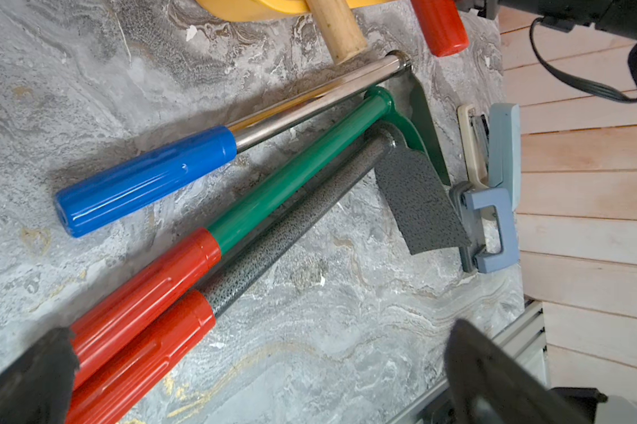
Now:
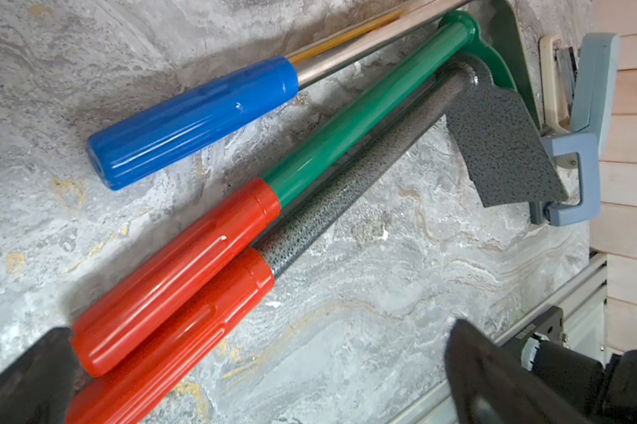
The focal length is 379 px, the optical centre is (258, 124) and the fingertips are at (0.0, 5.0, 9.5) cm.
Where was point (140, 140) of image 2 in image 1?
[99, 195]
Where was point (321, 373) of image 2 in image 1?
[263, 414]
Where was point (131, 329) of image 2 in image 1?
[83, 361]
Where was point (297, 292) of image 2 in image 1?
[240, 334]
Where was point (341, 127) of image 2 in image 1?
[276, 184]
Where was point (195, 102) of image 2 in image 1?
[147, 164]
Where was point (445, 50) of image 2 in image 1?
[366, 119]
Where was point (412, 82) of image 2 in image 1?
[338, 146]
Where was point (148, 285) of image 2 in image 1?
[100, 322]
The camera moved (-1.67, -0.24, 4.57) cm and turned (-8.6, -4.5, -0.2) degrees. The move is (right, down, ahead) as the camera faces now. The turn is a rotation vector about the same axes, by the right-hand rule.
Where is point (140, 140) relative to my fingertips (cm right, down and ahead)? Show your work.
In image 1: (99, 195)
Lens distortion: small
Corrected for the turn = (99, 195) rotated by (8.6, 4.5, 0.2) degrees = (135, 136)
Shift in x = 135 - 140 = -5 px, too small to triangulate
Estimated depth ≈ 16.4 cm
Right of the camera = (x - centre x) · depth / focal length = (140 - 258) · 16.4 / 379 = -5.1 cm
Down from the camera = (y - centre y) · depth / focal length = (140 - 124) · 16.4 / 379 = 0.7 cm
From the fingertips = (right, down, depth) - fingertips = (-5.1, 0.7, 16.4) - (0.0, 5.0, 9.5) = (-5.1, -4.3, 6.9) cm
If I closed now, would that point be between the fingertips? no
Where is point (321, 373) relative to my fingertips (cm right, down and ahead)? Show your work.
In image 1: (263, 414)
Lens distortion: small
Corrected for the turn = (263, 414) rotated by (8.6, 4.5, 0.2) degrees = (290, 333)
Shift in y = 333 - 373 = -40 px
Pixels from centre = 333 - 124 = 209 px
Depth = (focal length · move down - pixels from centre · move ahead) / shift = (379 · (-0.24) - 209 · 4.57) / (-40) = (-90.96 - 955.13) / (-40) = -1046.09 / (-40) = 26.2 cm
Right of the camera ≈ 4.4 cm
Down from the camera ≈ 16.2 cm
From the fingertips = (right, down, depth) - fingertips = (4.4, 16.2, 26.2) - (0.0, 5.0, 9.5) = (4.4, 11.2, 16.7) cm
If I closed now, would that point be between the fingertips? no
